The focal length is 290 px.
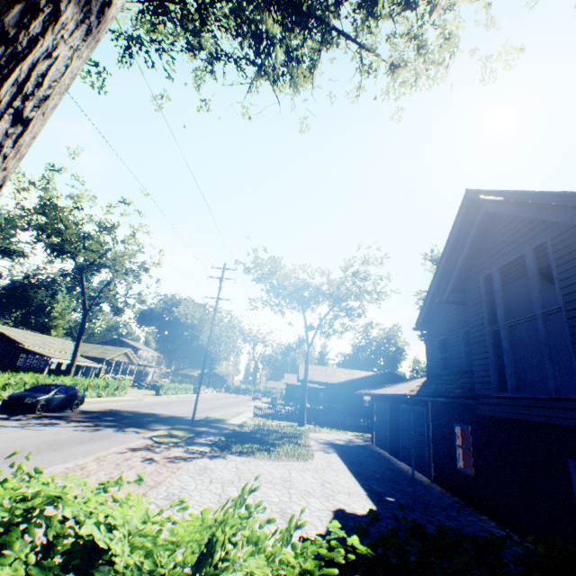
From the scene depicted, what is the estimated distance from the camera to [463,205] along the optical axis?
11.7 metres

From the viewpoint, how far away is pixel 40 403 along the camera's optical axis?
666 inches

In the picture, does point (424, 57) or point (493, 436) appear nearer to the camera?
point (424, 57)

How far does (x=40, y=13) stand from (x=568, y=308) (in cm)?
849

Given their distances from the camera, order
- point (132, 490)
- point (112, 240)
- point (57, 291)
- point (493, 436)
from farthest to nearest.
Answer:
1. point (57, 291)
2. point (112, 240)
3. point (493, 436)
4. point (132, 490)

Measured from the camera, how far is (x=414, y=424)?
1502 cm

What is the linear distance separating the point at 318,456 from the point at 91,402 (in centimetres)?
2062

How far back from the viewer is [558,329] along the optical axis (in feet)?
47.7

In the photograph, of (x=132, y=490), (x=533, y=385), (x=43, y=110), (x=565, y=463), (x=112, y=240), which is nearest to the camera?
(x=43, y=110)

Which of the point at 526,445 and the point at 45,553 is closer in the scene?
the point at 45,553

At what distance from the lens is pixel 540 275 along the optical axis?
15500 mm

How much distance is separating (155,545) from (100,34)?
122 inches

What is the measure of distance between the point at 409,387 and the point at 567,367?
7295mm

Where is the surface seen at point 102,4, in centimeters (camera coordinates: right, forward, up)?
(-119, 185, 182)

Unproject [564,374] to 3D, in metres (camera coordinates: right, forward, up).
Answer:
(13.27, 13.81, -4.17)

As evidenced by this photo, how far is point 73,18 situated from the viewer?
5.46ft

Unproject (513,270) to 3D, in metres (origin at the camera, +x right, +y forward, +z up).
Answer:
(7.12, 9.10, 0.55)

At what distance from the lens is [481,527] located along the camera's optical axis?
26.7 feet

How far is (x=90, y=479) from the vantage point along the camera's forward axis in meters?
7.95

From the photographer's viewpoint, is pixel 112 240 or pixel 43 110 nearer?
pixel 43 110

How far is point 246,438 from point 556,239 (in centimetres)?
1683

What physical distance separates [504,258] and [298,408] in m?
33.5

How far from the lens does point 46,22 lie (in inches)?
60.1
